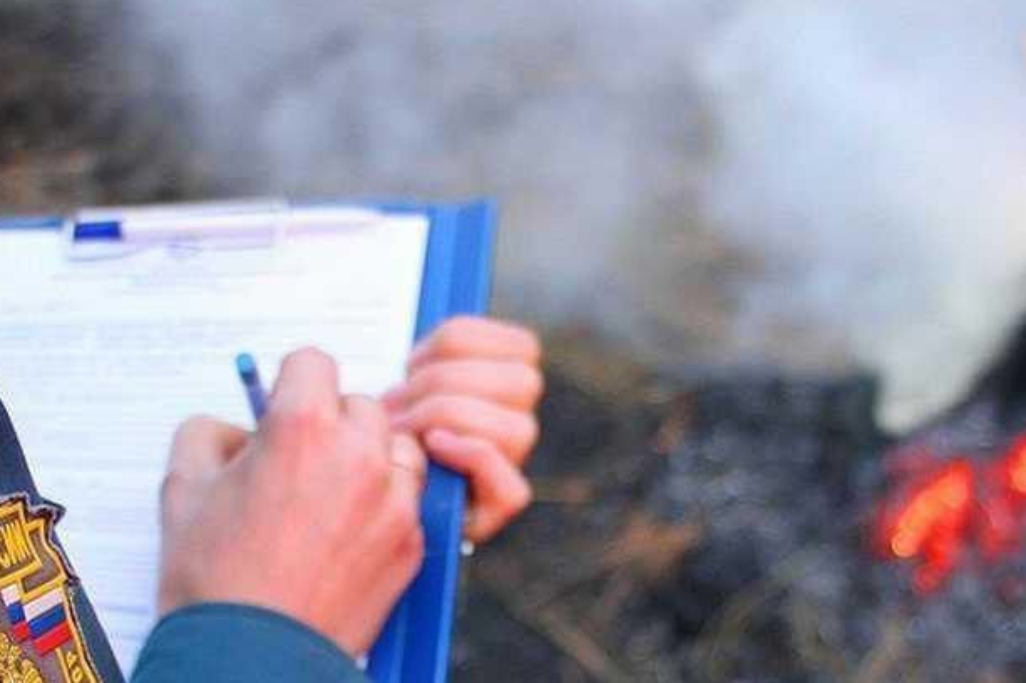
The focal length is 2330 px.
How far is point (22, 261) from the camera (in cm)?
103.7
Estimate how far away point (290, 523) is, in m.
0.87
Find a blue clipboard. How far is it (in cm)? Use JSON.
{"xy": [439, 516], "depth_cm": 92.1}
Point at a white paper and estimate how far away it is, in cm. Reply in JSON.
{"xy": [163, 357], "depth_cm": 98.8}
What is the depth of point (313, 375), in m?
0.90
